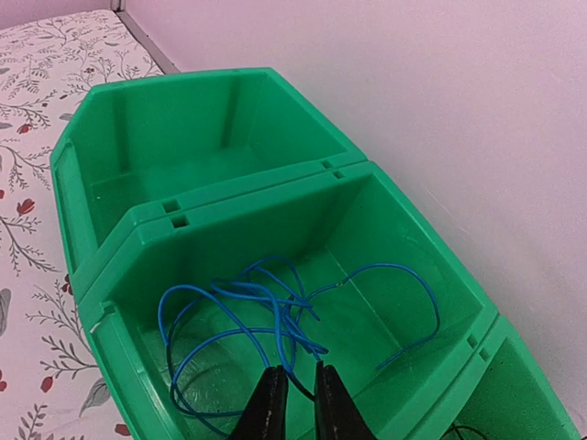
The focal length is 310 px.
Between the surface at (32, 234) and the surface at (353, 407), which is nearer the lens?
the surface at (353, 407)
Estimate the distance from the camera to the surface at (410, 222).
16.8 centimeters
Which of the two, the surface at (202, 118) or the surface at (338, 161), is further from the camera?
the surface at (202, 118)
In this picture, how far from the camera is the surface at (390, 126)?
18.9 centimeters
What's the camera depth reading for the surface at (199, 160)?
25.1 centimeters
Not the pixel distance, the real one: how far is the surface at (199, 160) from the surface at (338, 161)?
13.0 centimeters
